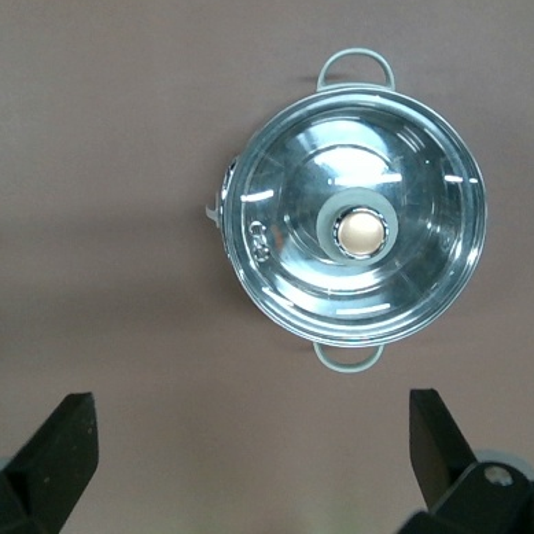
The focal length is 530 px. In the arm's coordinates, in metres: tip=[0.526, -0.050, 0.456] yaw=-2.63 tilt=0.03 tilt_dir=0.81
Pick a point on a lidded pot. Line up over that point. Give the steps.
Lidded pot: pixel (357, 229)
Going straight down, the gripper lands at: (287, 216)
Gap right in the picture ~ 0.061 m
Gap up in the picture ~ 0.006 m, ignoring height (the point only appears below the landing spot because of the viewpoint)
Picture right, in the arm's axes = (cos(yaw), sin(yaw)) = (cos(-2.63), sin(-2.63)) = (-0.872, -0.490)
Picture up, in the arm's axes = (-sin(yaw), cos(yaw)) = (0.490, -0.872)
Move = gap right * picture right + gap up * picture up = 0.061 * (-0.872, -0.490) + 0.006 * (0.490, -0.872) = (-0.050, -0.035) m
Goal = tip + move = (0.526, -0.050) + (-0.050, -0.035) = (0.476, -0.085) m
Distance to move = sqrt((-0.050)**2 + (-0.035)**2) = 0.061 m
Lined up before moving (within 0.02 m)? 0.061 >= 0.02, so no
